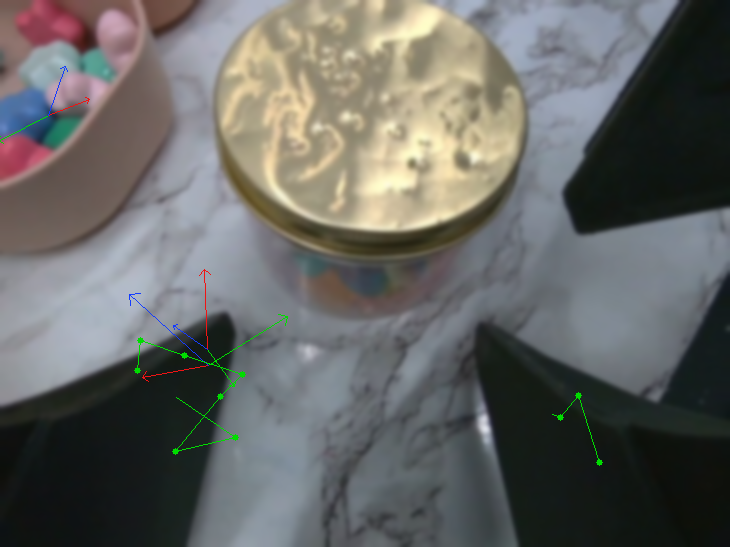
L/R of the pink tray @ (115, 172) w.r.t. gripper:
Left.
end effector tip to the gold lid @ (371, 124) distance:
2.7 inches.
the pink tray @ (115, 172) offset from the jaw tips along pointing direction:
1.7 inches.
